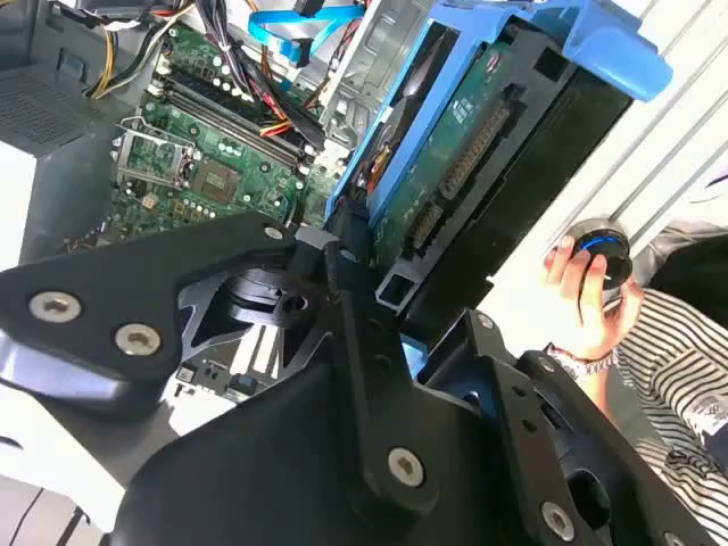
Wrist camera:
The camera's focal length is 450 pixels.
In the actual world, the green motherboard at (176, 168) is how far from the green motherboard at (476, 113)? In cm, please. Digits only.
40.4
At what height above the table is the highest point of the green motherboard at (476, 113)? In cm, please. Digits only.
33.9
